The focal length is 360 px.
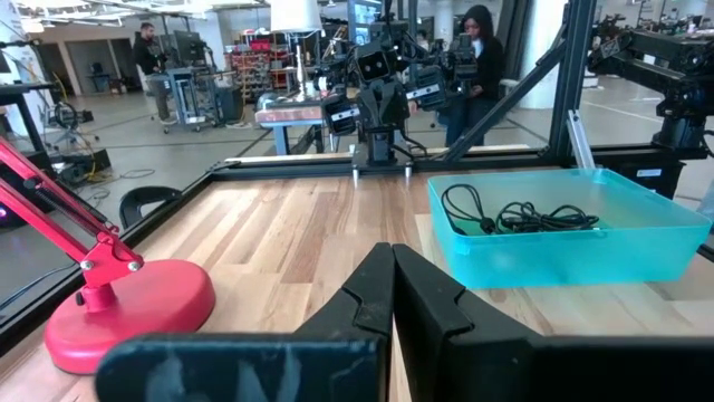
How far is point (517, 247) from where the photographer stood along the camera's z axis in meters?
0.368

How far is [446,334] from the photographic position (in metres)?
0.060

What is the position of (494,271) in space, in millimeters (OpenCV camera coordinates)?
(145, 72, 384)

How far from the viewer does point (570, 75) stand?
698 millimetres

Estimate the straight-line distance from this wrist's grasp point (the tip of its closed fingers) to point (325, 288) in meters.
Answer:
0.320

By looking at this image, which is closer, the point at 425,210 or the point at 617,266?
the point at 617,266

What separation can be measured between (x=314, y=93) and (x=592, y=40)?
1639mm

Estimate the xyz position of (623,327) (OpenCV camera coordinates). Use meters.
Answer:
(0.241, 0.113, 0.326)

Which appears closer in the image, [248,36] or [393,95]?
[393,95]

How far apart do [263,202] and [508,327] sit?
2.142ft

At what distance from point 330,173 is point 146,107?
18.380 ft

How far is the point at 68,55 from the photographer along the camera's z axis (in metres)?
4.442

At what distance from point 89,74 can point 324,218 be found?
18.105 feet

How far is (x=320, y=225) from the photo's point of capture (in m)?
0.574

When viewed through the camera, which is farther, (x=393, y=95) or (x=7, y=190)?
(x=393, y=95)

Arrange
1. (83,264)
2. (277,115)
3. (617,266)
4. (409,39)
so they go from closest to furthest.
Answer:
(83,264)
(617,266)
(409,39)
(277,115)

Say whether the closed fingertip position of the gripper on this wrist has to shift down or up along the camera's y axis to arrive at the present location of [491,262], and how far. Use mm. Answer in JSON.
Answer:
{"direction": "down", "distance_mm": 43}

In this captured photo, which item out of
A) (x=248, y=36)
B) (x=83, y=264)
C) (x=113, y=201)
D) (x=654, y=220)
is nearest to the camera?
(x=83, y=264)

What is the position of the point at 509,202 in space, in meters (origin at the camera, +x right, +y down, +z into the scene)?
(0.229, -0.003, 0.549)

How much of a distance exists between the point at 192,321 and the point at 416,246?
283 millimetres

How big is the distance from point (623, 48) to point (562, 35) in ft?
0.643

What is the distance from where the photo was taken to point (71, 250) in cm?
32.8

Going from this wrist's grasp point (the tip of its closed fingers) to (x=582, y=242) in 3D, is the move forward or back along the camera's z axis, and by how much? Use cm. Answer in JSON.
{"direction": "forward", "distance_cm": 25.2}

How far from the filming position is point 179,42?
4499mm

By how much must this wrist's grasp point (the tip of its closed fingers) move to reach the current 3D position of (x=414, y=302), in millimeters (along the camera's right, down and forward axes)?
(2, 2, -31)

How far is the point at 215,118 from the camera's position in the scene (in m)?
4.807

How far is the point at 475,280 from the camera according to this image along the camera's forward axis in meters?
0.391
